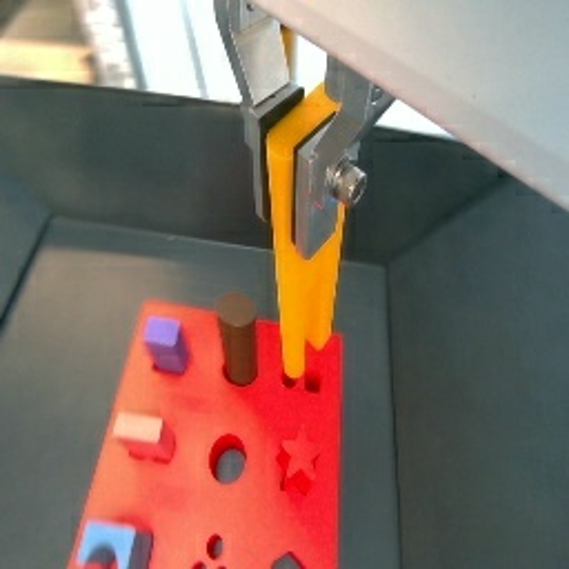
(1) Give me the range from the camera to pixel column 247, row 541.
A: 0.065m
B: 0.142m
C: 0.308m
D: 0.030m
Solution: C
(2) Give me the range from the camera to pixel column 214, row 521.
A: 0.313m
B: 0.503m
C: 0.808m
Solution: A
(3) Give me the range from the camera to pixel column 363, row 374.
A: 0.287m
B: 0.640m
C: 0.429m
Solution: C
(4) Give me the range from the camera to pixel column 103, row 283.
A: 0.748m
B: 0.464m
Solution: B
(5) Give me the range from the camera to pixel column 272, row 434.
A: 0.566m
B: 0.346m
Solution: B
